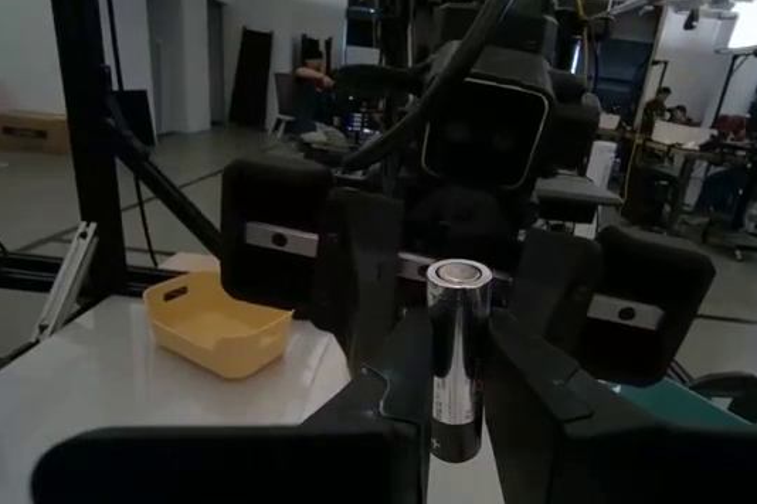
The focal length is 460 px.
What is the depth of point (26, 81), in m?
4.360
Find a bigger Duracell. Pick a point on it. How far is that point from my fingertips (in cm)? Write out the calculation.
Where the fingertips would meet: pixel (454, 330), depth ≈ 10.9 cm
Bigger Duracell: pixel (457, 276), depth ≈ 10.1 cm
Ahead = object depth − fingertip depth = 10.1 − 10.9 = -0.8 cm
Right of the fingertips ≈ 0.0 cm
Down from the fingertips ≈ -1.3 cm
Distance = √(ahead² + right² + down²) = √((-0.8)² + 0.0² + (-1.3)²) = 1.5 cm
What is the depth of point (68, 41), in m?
0.503
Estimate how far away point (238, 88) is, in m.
6.167
